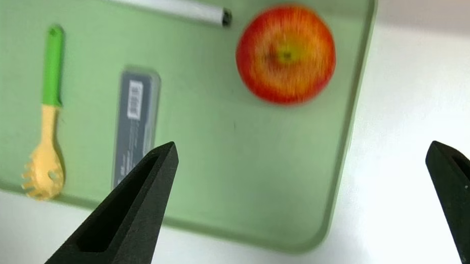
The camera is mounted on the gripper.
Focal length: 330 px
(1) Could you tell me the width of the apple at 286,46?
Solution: Roughly 72 mm.
